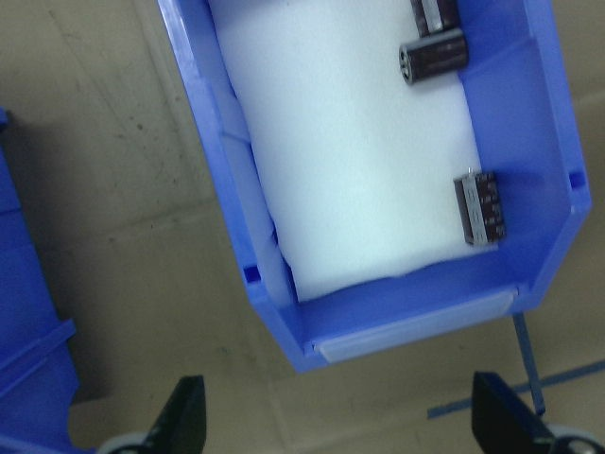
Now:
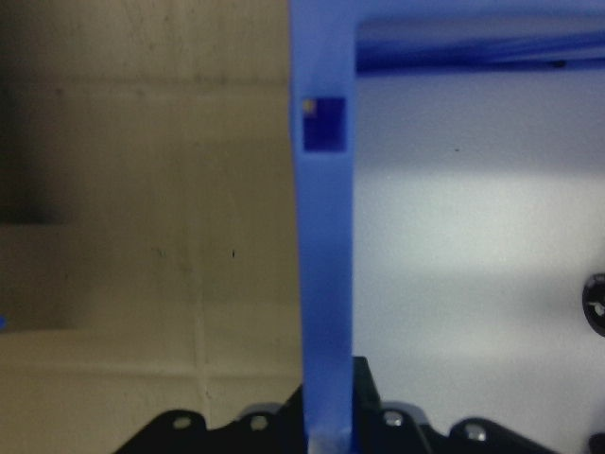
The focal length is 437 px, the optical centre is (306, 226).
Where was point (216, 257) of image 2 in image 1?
[274, 340]
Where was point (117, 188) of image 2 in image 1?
[175, 305]
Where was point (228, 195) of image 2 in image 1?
hidden
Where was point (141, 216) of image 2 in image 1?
[201, 322]
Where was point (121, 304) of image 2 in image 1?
[203, 407]
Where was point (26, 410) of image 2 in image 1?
out of view
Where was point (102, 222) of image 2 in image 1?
[170, 338]
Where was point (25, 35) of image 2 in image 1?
[74, 204]
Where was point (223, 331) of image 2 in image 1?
[299, 406]
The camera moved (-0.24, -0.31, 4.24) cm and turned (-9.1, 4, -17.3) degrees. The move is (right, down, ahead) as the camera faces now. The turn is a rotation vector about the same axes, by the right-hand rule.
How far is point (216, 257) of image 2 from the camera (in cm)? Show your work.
Match in image 1: (274, 340)
Lens distortion: small
Corrected for the turn = (274, 340) rotated by (9.1, -4, 17.3) degrees = (223, 251)
Shift in x = 223 - 216 = 7 px, too small to triangulate
Estimated depth: about 35.7 cm
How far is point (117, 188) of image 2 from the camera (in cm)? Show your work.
Match in image 1: (175, 305)
Lens distortion: small
Corrected for the turn = (175, 305) rotated by (9.1, -4, 17.3) degrees = (135, 189)
Shift in x = 135 - 117 = 18 px
Pixels from centre = 135 - 306 = -171 px
Depth = (focal length * move right - pixels from centre * move ahead) / shift = (437 * (-0.24) - (-171) * 4.24) / 18 = (-104.88 - (-725.04)) / 18 = 620.16 / 18 = 34.5 cm
